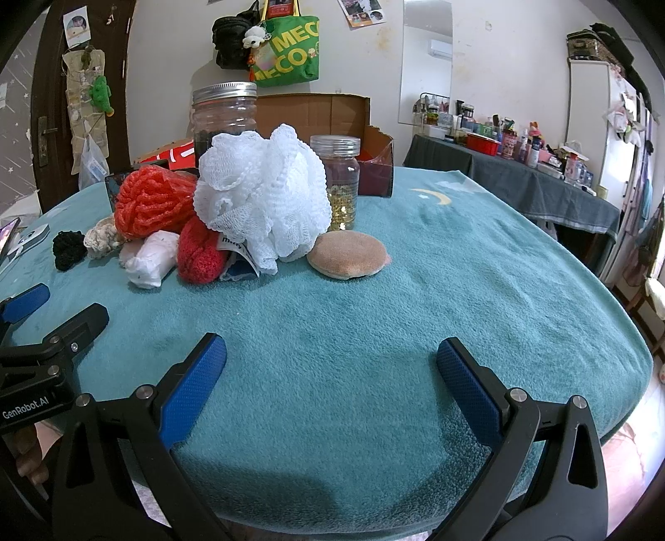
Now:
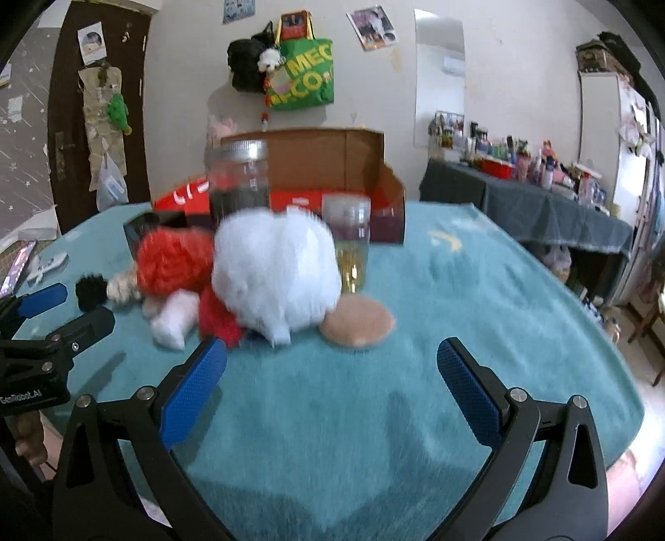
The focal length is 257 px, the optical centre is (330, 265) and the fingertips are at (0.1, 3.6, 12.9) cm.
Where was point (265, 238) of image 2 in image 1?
[252, 152]
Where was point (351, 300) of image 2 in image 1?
[341, 234]
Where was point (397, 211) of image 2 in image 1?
[386, 160]
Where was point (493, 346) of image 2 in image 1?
[494, 280]
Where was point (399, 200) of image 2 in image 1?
[387, 150]
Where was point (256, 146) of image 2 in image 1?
[244, 85]
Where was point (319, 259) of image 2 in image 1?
[308, 182]
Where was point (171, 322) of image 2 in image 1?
[149, 260]
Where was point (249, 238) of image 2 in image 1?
[236, 152]
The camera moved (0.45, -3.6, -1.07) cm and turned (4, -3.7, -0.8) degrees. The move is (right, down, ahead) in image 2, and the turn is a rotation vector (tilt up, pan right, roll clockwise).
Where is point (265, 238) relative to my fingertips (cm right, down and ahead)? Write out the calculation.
Same point in image 1: (252, 152)
Lens distortion: too large to triangulate
Depth by eye ≈ 13.6 cm
Right of the camera = (x - centre x) * depth / focal length = (265 - 330) * 13.6 / 257 = -3.4 cm
Down from the camera = (y - centre y) * depth / focal length = (238 - 265) * 13.6 / 257 = -1.4 cm
Offset = (right, down, depth) - fingertips = (-3.4, -1.4, 13.6) - (0.1, 3.6, 12.9) = (-3.5, -5.0, 0.7) cm
Between the fingers? no
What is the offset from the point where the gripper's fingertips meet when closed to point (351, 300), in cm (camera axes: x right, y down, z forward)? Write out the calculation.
Same point in image 1: (341, 234)
Lens distortion: small
Without the rotation = (341, 234) rotated by (-4, 3.7, 0.8) degrees = (358, 252)
Disparity in y = 252 - 300 = -48 px
Pixels from centre = 252 - 265 = -13 px
Depth = (focal length * move down - pixels from centre * move ahead) / disparity = (257 * (-3.6) - (-13) * (-1.07)) / (-48) = (-925.2 - 13.91) / (-48) = -939.11 / (-48) = 19.6 cm
Right of the camera = (x - centre x) * depth / focal length = (351 - 330) * 19.6 / 257 = 1.6 cm
Down from the camera = (y - centre y) * depth / focal length = (300 - 265) * 19.6 / 257 = 2.7 cm
Offset = (right, down, depth) - fingertips = (1.6, 2.7, 19.6) - (0.1, 3.6, 12.9) = (1.5, -0.9, 6.7) cm
Between the fingers? no
